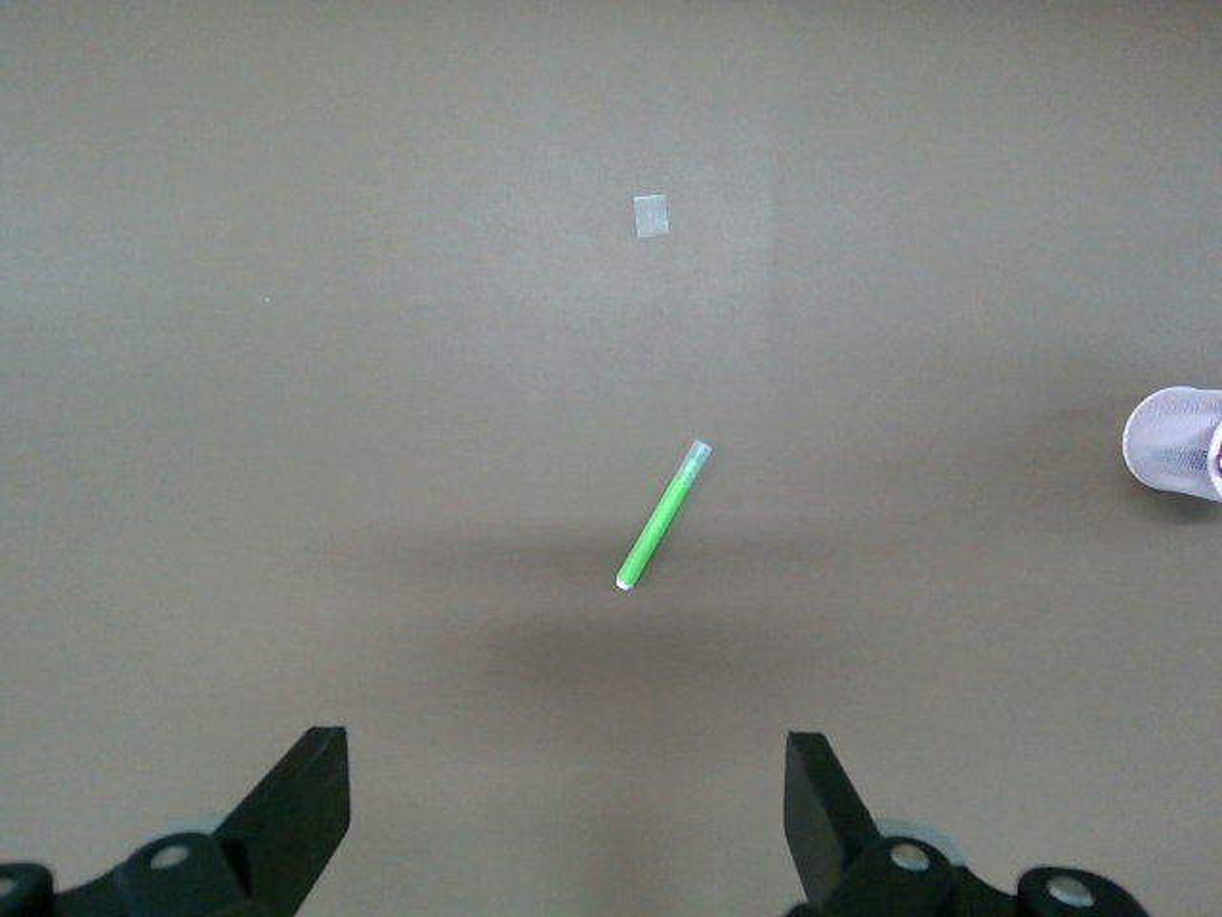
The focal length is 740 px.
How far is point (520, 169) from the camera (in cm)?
55.4
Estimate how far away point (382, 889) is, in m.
0.639
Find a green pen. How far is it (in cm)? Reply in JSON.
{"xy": [663, 514], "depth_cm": 58.0}
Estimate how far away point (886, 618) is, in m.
0.598
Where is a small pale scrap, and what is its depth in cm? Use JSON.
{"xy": [652, 209], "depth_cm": 55.6}
